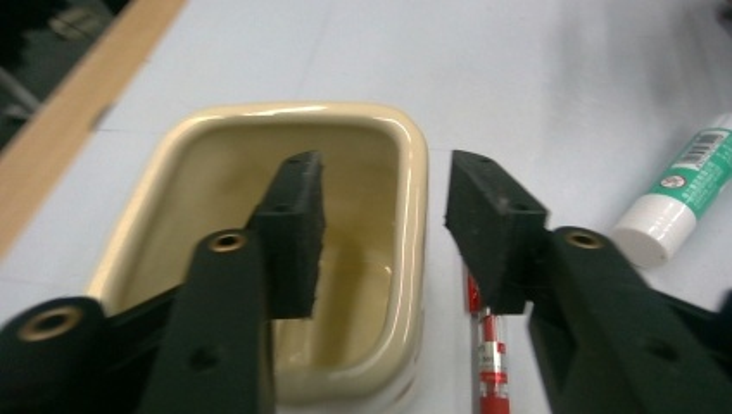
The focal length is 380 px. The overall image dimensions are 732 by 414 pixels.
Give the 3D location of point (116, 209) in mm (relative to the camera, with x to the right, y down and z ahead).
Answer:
(-166, 1, 247)

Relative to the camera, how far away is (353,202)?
155mm

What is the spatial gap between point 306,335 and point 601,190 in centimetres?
18.0

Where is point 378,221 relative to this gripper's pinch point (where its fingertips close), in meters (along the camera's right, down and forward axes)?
(0.001, 0.011, 0.057)

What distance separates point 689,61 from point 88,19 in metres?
2.122

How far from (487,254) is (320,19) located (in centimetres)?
31.2

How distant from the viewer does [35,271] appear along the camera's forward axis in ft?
0.751

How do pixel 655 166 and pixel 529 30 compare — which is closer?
pixel 655 166

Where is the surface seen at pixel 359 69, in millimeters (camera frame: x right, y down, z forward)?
(-5, -107, 290)

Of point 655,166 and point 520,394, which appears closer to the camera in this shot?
point 520,394

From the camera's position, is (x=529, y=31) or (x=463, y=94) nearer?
(x=463, y=94)

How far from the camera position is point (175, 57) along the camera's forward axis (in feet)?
1.087

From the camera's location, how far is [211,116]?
12.1 centimetres

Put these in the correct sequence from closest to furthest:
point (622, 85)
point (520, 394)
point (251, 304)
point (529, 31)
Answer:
point (251, 304) → point (520, 394) → point (622, 85) → point (529, 31)

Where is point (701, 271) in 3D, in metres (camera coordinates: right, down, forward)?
(0.162, 0.031, 0.180)

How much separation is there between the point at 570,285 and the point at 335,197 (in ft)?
0.336

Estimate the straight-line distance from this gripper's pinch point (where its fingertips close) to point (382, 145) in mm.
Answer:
18

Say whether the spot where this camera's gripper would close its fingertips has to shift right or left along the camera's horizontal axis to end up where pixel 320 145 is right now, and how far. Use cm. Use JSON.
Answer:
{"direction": "left", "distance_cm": 2.0}

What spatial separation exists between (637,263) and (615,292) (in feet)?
0.502

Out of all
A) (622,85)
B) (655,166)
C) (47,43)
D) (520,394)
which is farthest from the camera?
(47,43)

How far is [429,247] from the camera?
204 millimetres

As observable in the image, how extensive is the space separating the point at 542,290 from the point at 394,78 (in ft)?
0.761

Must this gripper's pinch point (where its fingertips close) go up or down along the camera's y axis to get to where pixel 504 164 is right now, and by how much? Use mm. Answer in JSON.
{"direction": "up", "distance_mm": 21}

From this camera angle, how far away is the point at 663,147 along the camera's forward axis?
0.219 m

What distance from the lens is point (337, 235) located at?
185 millimetres

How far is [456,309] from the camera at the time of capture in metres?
0.185

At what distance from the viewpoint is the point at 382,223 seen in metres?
0.165
